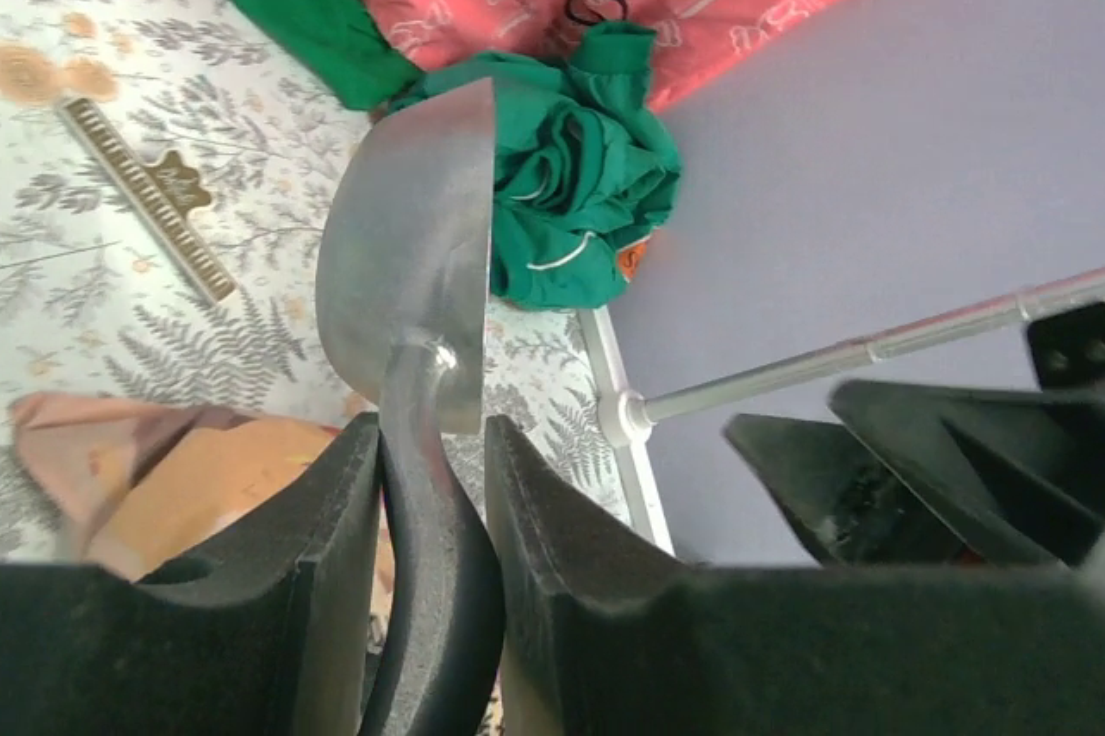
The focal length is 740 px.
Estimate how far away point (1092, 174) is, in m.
0.563
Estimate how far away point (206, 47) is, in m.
0.533
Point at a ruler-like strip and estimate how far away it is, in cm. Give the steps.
Pixel: (192, 254)
Endpoints: (69, 100), (225, 297)
Size in the image = √((225 − 69)² + (297 − 100)²) = 251 px
Real size ≈ 14.8 cm
Depth = focal length × real size / size in the image = 740 × 14.8 / 251 = 43.6 cm
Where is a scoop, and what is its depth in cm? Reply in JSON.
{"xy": [404, 237], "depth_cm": 15.7}
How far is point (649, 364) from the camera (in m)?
0.837
